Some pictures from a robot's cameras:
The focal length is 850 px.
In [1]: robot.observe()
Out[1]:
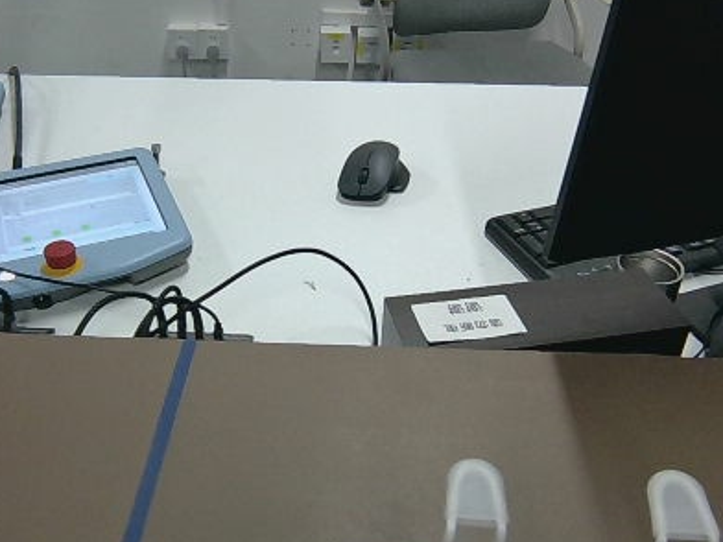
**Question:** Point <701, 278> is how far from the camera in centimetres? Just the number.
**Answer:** 84.0

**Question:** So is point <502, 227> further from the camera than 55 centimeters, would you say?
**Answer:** yes

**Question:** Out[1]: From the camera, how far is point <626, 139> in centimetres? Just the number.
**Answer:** 56.8

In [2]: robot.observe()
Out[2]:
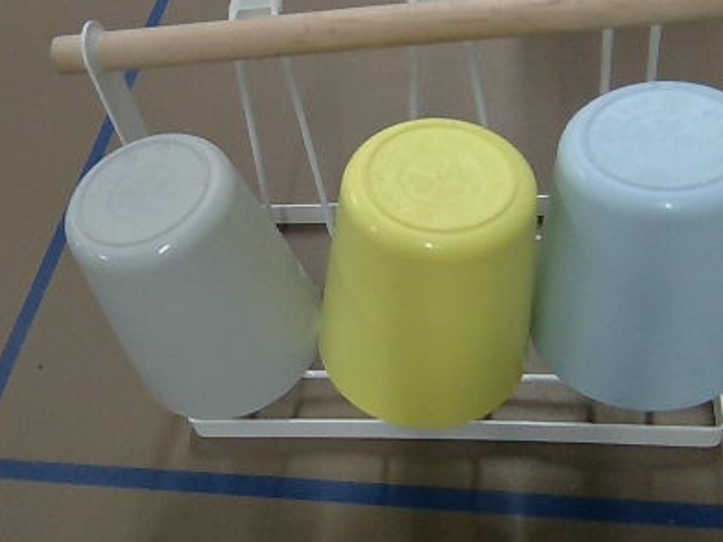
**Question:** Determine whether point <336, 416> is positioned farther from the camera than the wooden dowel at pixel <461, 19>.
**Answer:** yes

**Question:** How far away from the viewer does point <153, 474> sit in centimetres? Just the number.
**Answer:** 38.1

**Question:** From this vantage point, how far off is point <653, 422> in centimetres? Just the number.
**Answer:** 35.9

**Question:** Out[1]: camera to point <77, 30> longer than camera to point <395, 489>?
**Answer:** yes

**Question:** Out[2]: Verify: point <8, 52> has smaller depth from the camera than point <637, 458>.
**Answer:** no

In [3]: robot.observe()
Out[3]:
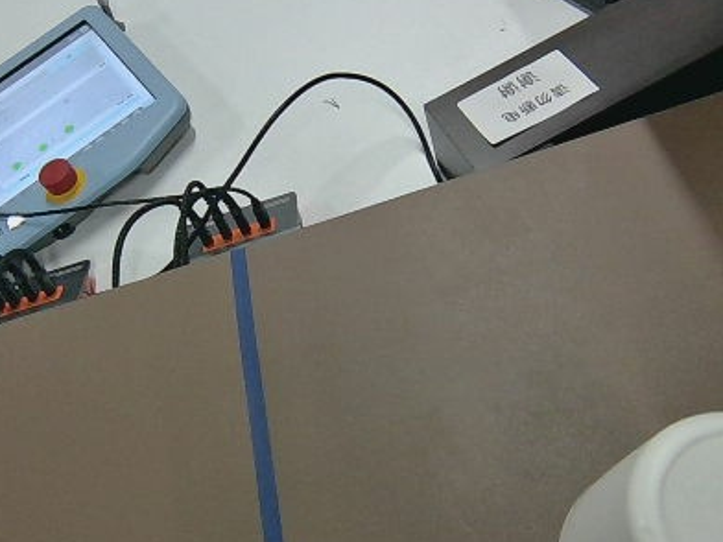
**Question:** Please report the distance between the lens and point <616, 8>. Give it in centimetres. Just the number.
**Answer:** 60.5

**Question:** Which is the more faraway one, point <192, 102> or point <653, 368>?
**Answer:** point <192, 102>

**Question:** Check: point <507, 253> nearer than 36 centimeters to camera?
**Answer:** no

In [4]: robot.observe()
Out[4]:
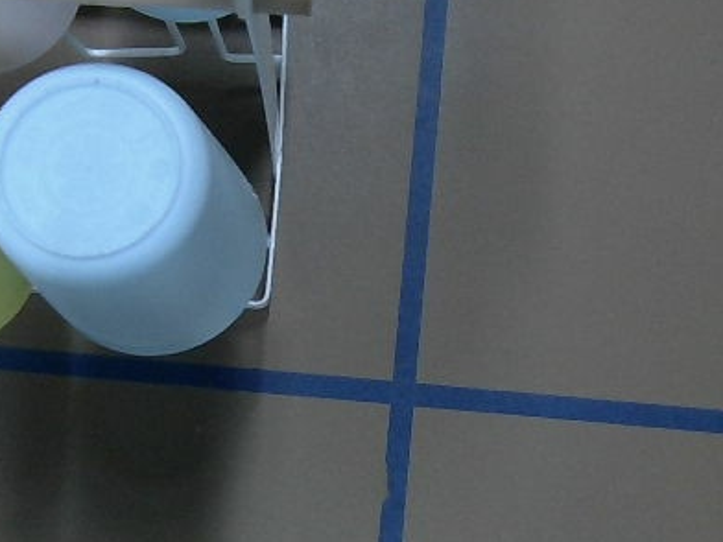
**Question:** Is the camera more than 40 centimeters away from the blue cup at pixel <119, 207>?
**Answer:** no

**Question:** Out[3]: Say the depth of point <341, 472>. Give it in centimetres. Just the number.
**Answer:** 42.4

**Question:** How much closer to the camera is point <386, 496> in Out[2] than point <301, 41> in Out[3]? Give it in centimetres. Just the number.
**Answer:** 41.5

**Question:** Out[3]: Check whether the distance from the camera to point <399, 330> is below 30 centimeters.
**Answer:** no

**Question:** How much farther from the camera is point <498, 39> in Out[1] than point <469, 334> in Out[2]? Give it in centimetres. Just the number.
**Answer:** 198.0

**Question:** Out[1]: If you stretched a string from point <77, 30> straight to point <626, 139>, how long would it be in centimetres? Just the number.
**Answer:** 219.0

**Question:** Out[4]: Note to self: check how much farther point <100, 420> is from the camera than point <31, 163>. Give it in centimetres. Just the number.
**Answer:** 14.5

